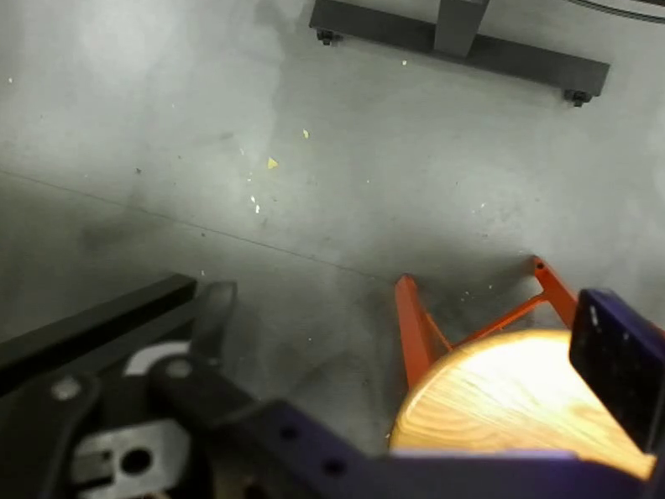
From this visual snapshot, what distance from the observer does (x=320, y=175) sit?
135.7 centimetres

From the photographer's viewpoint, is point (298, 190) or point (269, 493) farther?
point (298, 190)

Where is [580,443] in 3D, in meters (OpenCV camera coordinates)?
(0.256, 0.201, 0.658)

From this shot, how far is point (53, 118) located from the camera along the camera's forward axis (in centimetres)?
143.7

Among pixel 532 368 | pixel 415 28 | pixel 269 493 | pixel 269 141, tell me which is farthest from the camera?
pixel 269 141

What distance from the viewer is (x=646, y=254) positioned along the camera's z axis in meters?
1.29

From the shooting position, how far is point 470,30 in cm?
109.5

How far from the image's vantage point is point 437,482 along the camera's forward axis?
8.9cm

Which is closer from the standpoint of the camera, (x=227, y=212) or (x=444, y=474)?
(x=444, y=474)

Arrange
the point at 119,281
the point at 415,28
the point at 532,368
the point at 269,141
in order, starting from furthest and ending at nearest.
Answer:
1. the point at 119,281
2. the point at 269,141
3. the point at 415,28
4. the point at 532,368

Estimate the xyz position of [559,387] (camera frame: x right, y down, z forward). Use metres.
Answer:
(0.236, 0.144, 0.661)

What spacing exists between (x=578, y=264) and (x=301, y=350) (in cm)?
62.1

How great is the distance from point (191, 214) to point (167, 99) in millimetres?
268

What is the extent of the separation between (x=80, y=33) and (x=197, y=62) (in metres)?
0.30

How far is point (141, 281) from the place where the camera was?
1.46 m

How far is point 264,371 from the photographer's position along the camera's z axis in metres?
1.43

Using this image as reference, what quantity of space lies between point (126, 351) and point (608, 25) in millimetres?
1098

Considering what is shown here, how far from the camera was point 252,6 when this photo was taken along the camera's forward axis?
52.33 inches

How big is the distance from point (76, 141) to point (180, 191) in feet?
0.94

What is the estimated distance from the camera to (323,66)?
132.5cm

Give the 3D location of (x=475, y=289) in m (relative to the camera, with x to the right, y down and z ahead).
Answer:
(0.305, 0.085, 1.341)

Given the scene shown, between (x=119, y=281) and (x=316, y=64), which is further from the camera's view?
(x=119, y=281)

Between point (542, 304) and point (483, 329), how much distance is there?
0.434 ft
